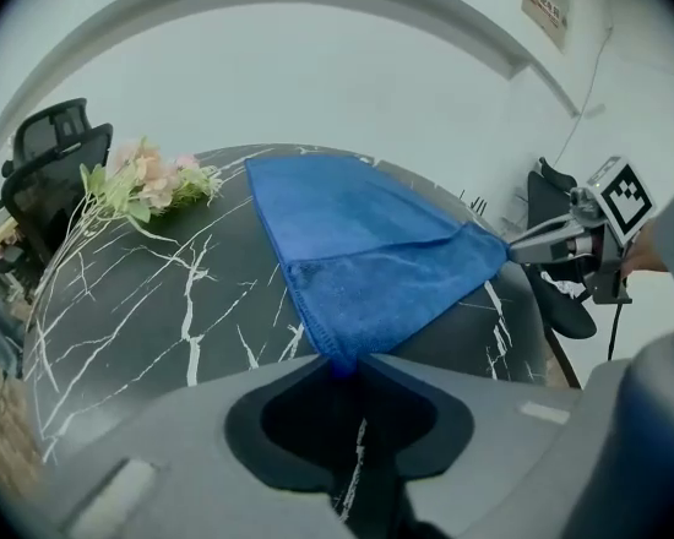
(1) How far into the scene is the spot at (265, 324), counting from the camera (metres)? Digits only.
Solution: 0.120
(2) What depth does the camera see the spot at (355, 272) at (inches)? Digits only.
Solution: 6.3
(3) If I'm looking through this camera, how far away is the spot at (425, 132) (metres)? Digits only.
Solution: 0.752
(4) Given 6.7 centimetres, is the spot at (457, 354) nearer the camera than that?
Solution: no
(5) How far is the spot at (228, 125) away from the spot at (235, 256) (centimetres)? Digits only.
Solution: 88.2
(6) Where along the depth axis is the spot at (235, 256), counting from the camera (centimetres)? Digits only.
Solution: 15.9
